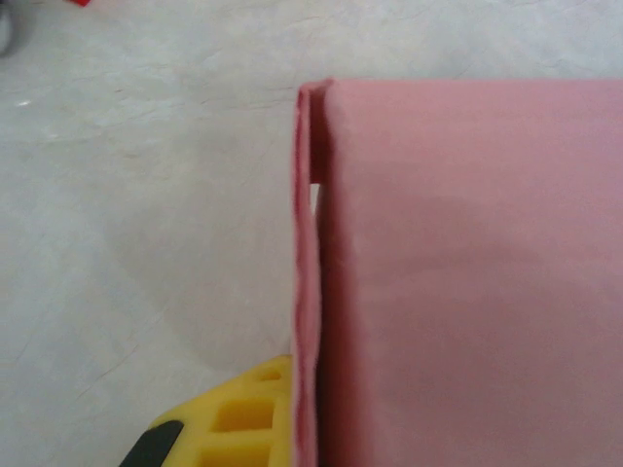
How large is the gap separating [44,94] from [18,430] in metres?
0.117

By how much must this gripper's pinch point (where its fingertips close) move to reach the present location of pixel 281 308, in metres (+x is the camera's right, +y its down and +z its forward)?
(-0.009, -0.010, 0.037)

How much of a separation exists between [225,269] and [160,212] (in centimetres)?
3.1

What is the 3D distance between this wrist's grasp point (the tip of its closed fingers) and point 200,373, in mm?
45

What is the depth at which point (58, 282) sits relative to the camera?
0.404 feet

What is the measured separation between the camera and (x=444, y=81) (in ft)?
0.563

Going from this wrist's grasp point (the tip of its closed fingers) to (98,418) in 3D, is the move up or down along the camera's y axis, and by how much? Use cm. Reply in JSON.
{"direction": "down", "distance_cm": 2.0}

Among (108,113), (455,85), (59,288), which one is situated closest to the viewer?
(59,288)

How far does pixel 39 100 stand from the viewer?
0.143 metres

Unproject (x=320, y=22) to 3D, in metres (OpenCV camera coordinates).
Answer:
(0.007, -0.097, 0.174)

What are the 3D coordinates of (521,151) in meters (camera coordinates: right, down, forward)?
(0.090, -0.035, 0.159)

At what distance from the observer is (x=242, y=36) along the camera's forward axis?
16.6cm

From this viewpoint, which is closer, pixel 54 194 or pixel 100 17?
pixel 54 194

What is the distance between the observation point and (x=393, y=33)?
0.584 feet

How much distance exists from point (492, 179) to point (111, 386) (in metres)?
0.154

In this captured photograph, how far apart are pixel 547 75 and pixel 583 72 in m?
0.021

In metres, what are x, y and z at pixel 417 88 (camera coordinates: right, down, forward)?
(0.050, -0.066, 0.171)

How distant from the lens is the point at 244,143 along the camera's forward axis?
0.149 meters

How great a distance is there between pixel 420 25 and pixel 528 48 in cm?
5.6

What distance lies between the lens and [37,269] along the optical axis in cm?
12.4

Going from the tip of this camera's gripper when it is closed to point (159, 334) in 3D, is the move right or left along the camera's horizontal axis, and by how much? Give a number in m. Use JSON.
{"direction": "left", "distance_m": 0.048}

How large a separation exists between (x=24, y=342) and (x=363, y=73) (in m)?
0.162

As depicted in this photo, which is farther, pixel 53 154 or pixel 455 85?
pixel 455 85

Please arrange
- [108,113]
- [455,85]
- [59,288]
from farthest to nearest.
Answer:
[455,85]
[108,113]
[59,288]

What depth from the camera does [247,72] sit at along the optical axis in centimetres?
16.0

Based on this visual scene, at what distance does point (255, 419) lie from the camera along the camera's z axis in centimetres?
7.2

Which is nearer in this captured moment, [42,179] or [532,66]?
[42,179]
